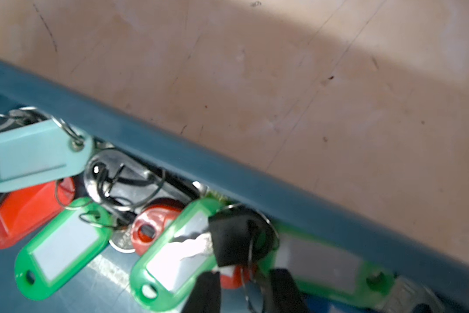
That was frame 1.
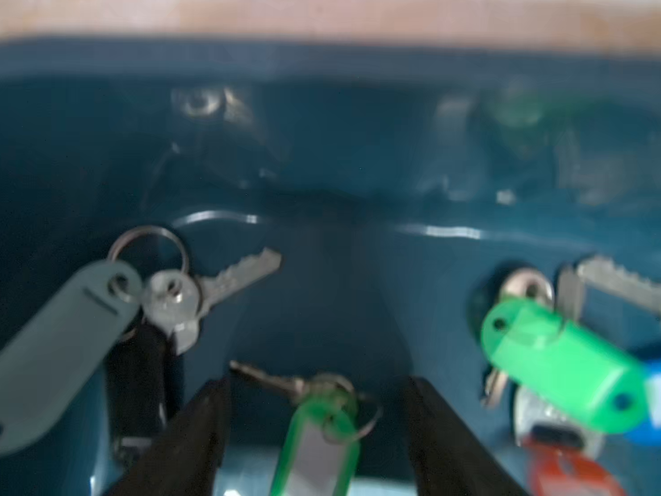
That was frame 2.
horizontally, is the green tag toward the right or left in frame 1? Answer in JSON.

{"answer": "left"}

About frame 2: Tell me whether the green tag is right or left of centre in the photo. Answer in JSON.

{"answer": "right"}

